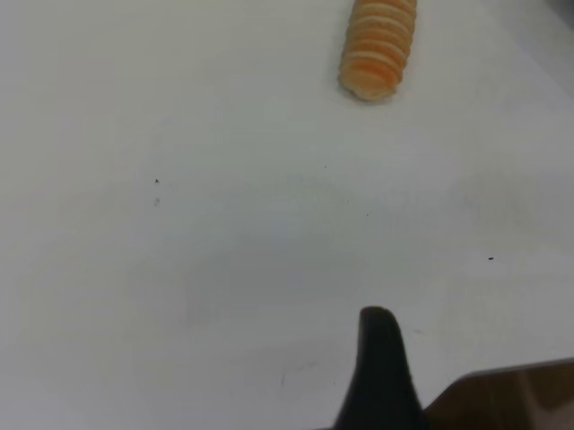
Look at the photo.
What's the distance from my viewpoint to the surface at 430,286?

45 cm.

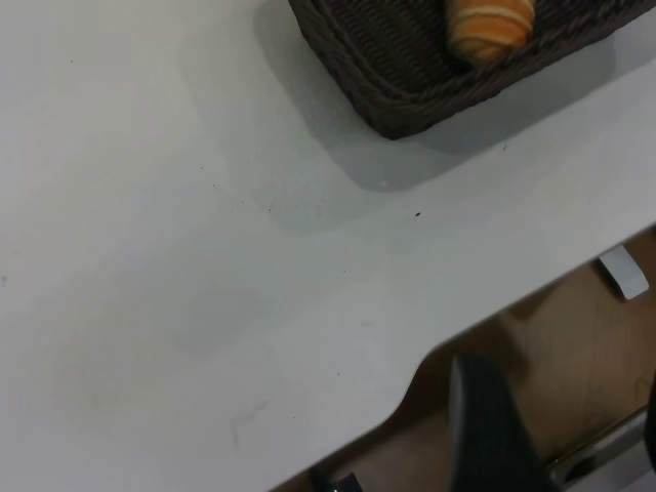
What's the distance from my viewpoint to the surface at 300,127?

48 cm.

